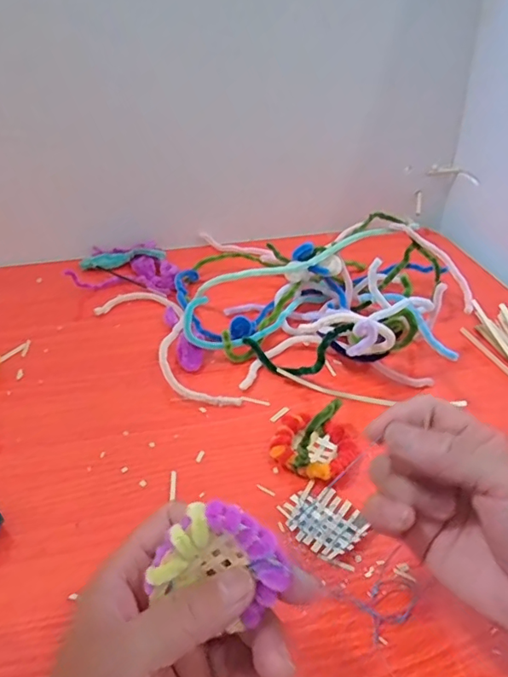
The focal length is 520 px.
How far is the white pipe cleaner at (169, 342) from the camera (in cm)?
47.6
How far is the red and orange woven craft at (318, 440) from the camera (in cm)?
37.8
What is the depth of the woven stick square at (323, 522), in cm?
34.4
